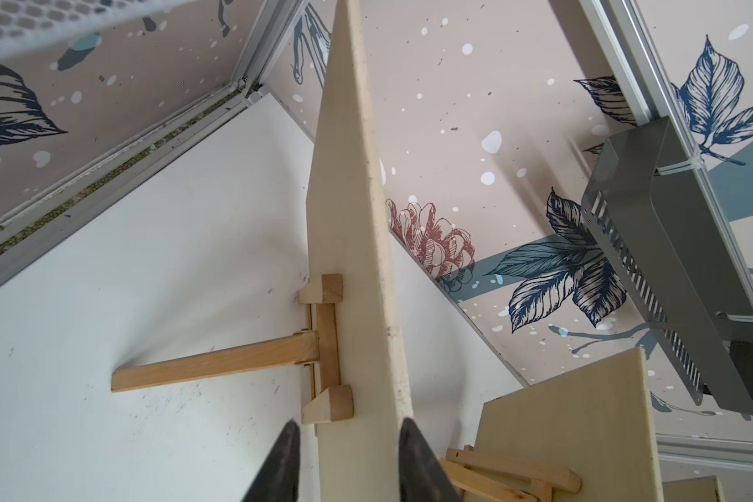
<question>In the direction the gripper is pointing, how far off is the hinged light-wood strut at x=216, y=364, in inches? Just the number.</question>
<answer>5.0</answer>
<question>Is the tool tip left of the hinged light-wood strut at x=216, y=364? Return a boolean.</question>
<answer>false</answer>
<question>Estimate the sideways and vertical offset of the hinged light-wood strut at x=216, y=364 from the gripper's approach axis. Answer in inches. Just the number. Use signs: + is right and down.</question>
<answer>(-4.3, 3.9)</answer>
